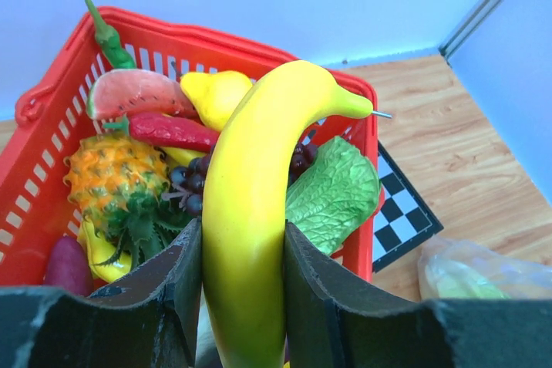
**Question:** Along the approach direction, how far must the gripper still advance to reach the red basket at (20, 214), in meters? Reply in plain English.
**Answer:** Moving straight along its axis, the tool tip reaches the level of the red basket at (20, 214) after 0.080 m.

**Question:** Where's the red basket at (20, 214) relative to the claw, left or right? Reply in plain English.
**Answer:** To grasp the red basket at (20, 214), the jaws have to slide left.

